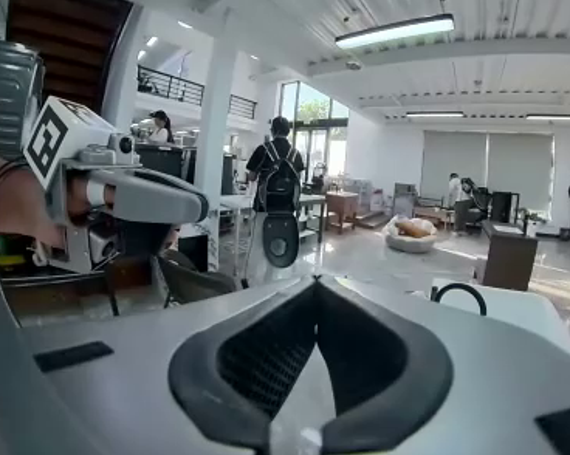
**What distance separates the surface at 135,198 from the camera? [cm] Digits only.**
20.2

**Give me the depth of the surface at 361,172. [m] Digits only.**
5.383

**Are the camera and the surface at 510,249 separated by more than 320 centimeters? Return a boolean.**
False

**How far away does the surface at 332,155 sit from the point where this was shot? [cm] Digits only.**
509.0

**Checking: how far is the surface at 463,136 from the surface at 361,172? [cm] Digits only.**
263.2

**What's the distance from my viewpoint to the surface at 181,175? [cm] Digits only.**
268.1

